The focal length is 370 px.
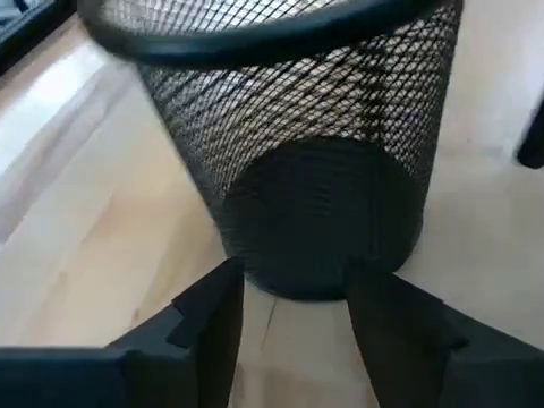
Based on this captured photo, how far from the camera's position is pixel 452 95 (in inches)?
7.16

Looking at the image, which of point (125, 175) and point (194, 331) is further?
point (125, 175)

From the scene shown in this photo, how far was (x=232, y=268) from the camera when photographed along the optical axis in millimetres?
95

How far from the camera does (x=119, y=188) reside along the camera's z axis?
0.19m

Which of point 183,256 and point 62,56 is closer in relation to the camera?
point 183,256

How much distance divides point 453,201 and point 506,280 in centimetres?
3.5

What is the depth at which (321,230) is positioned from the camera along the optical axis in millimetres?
100

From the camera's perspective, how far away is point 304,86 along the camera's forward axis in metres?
0.07

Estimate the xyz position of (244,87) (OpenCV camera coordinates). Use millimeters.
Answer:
(-5, -22, 69)

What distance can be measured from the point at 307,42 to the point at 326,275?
0.07 m

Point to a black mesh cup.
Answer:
[287, 147]

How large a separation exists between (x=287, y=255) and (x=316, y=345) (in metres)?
0.03

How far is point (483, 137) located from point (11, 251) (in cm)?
22.5

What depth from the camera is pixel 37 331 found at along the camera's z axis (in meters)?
0.14

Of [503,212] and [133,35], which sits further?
[503,212]

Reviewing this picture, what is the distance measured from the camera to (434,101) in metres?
0.09

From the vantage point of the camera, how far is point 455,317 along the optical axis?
6.9cm

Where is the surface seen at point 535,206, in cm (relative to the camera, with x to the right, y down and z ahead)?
(9.7, 0.1, 13.6)
